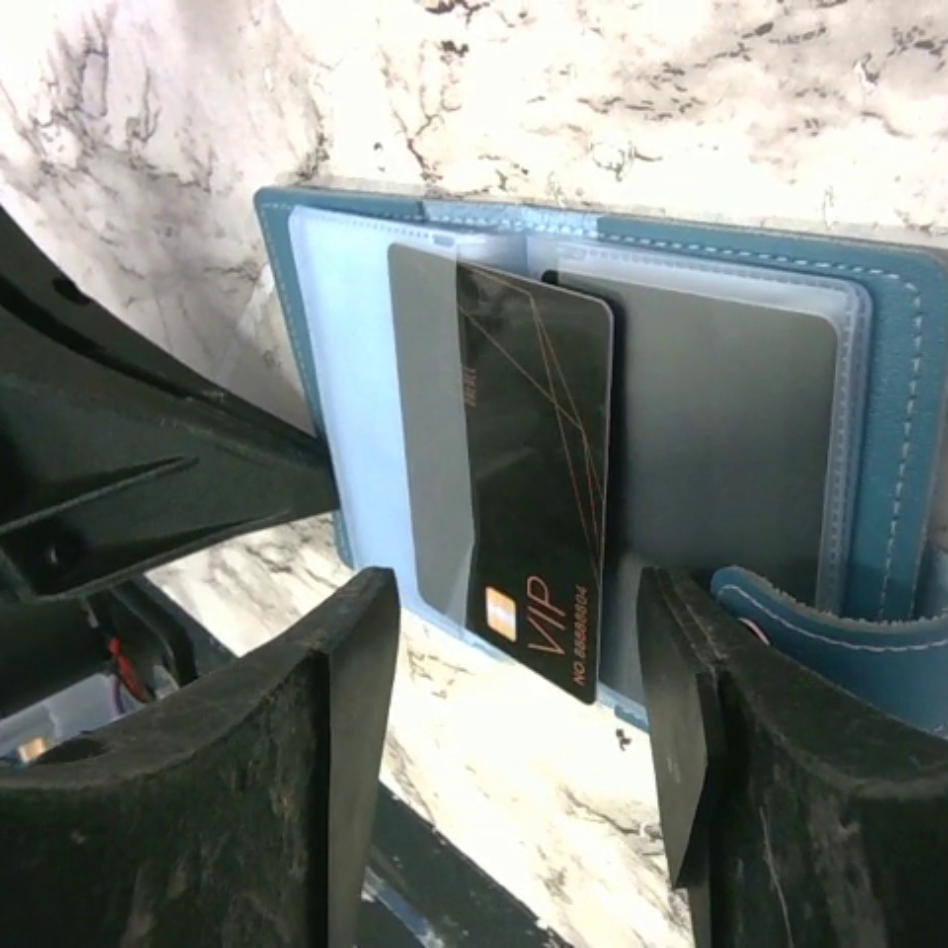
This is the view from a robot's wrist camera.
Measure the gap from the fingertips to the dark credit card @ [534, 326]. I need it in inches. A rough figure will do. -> The gap is 2 inches.
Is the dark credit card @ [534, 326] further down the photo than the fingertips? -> No.
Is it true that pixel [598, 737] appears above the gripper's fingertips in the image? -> No.
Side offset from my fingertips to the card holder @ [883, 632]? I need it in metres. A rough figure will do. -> 0.05 metres right or so.
